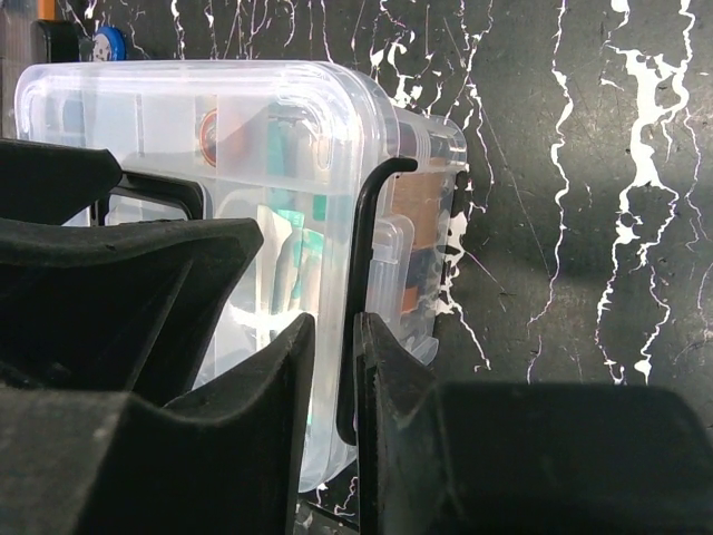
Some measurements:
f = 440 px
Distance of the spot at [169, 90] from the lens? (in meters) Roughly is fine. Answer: It's 0.17 m away.
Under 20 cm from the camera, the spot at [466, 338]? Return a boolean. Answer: False
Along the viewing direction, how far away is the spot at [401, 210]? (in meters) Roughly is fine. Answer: About 0.20 m from the camera.
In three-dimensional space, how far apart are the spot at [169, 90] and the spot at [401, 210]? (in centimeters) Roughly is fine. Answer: I'd say 11 cm.
